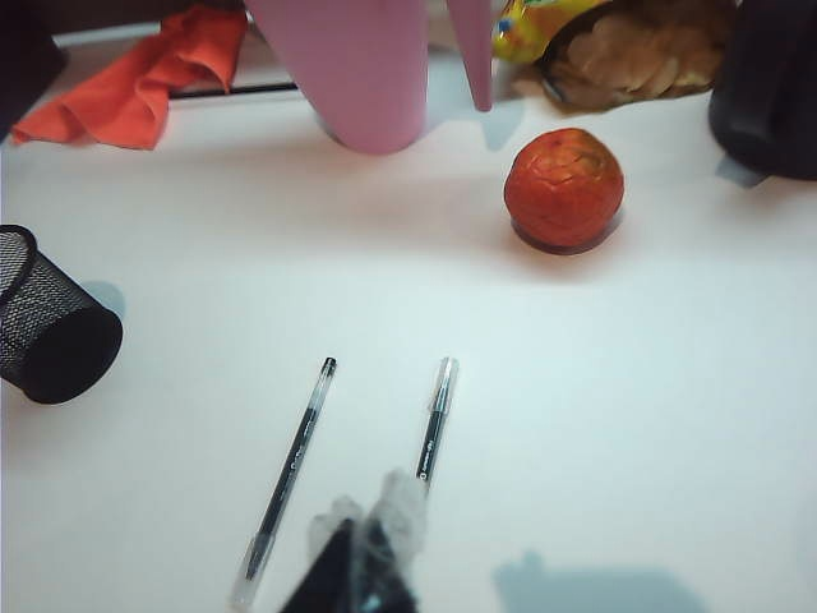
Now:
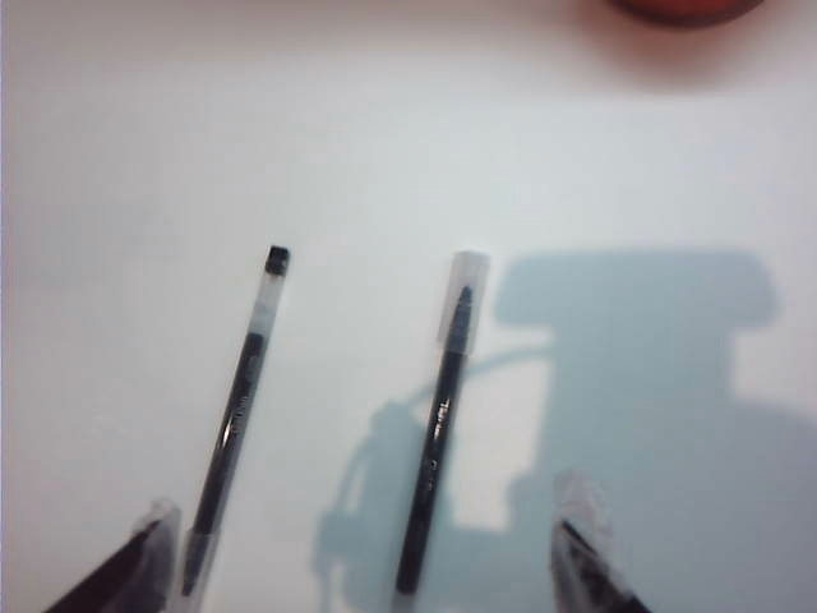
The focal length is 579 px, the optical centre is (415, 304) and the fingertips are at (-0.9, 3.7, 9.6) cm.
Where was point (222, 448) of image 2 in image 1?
[285, 479]
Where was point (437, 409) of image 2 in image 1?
[427, 443]
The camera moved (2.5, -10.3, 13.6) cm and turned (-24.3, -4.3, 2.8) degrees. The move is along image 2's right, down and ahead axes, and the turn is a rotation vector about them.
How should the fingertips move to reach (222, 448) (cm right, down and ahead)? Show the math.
In image 1: (285, 479)
Lens distortion: small
Corrected for the turn = (285, 479) rotated by (24.3, 4.3, -2.8) degrees = (337, 232)
Shift in y = 232 - 448 = -216 px
Pixels from centre = 232 - 304 = -72 px
Depth = (focal length * move down - pixels from centre * move ahead) / shift = (579 * (-10.3) - (-72) * 13.6) / (-216) = (-5963.7 - (-979.2)) / (-216) = -4984.5 / (-216) = 23.1 cm
Right of the camera = (x - centre x) * depth / focal length = (222 - 415) * 23.1 / 579 = -7.7 cm
Down from the camera = (y - centre y) * depth / focal length = (448 - 304) * 23.1 / 579 = 5.7 cm
From the fingertips = (right, down, depth) - fingertips = (-7.7, 5.7, 23.1) - (-0.9, 3.7, 9.6) = (-6.8, 2.0, 13.5) cm
Would closing now pinch that exact spot? no
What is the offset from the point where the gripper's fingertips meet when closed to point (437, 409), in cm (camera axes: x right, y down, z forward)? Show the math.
In image 1: (427, 443)
Lens distortion: small
Corrected for the turn = (427, 443) rotated by (24.3, 4.3, -2.8) degrees = (472, 192)
Shift in y = 192 - 409 = -217 px
Pixels from centre = 192 - 304 = -112 px
Depth = (focal length * move down - pixels from centre * move ahead) / shift = (579 * (-10.3) - (-112) * 13.6) / (-217) = (-5963.7 - (-1523.2)) / (-217) = -4440.5 / (-217) = 20.5 cm
Right of the camera = (x - centre x) * depth / focal length = (437 - 415) * 20.5 / 579 = 0.8 cm
Down from the camera = (y - centre y) * depth / focal length = (409 - 304) * 20.5 / 579 = 3.7 cm
From the fingertips = (right, down, depth) - fingertips = (0.8, 3.7, 20.5) - (-0.9, 3.7, 9.6) = (1.7, 0.0, 10.9) cm
Would closing now pinch that exact spot? no
